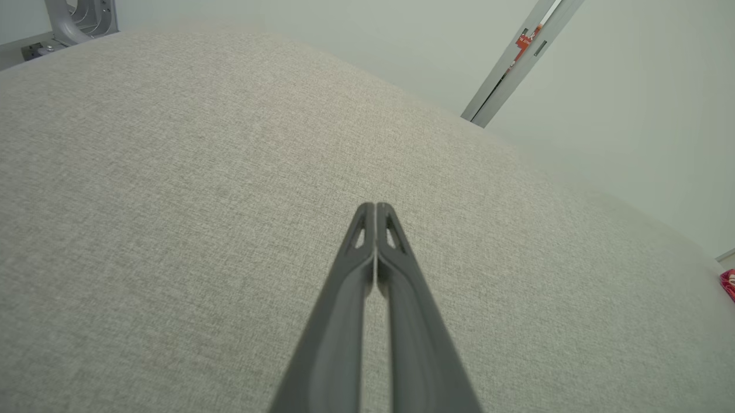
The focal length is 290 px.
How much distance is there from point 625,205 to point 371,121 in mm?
474

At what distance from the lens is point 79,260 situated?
13.2 centimetres

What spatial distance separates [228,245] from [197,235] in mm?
18

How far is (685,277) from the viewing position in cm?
36.1

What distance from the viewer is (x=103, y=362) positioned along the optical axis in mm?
117

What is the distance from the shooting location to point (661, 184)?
0.768 metres

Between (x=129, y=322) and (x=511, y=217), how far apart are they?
0.296 meters

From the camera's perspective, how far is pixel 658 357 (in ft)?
0.773

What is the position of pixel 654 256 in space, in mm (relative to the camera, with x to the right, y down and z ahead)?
(379, 66, 362)

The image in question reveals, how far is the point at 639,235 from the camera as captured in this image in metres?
0.389

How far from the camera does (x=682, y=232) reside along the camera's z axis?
85.8 cm

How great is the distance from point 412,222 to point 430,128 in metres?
0.170

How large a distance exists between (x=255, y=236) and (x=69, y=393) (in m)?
0.102

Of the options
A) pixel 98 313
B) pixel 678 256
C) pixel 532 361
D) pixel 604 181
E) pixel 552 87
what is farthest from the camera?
pixel 604 181

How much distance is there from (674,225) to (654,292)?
2.801ft

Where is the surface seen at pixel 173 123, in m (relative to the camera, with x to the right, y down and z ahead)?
(-0.142, -0.061, 0.203)

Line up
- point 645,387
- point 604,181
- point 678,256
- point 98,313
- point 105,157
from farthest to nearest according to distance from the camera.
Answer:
point 604,181 → point 678,256 → point 645,387 → point 105,157 → point 98,313

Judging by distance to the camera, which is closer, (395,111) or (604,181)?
(395,111)

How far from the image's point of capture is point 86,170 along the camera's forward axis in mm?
159

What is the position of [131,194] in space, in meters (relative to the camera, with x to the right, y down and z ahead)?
(-0.136, -0.007, 0.160)

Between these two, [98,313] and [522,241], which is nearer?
[98,313]

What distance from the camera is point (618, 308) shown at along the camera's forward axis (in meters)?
0.253

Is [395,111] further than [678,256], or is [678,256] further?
[678,256]
